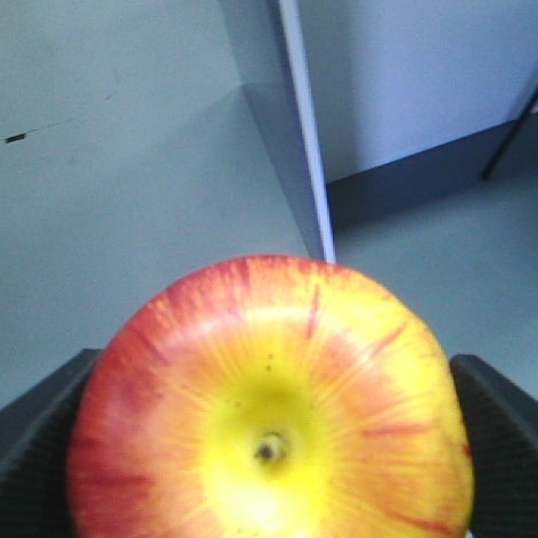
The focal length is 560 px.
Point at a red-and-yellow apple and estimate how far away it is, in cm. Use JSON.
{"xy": [274, 418], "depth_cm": 10.2}
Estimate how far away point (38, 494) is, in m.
0.09
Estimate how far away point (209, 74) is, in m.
1.77
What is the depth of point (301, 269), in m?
0.11
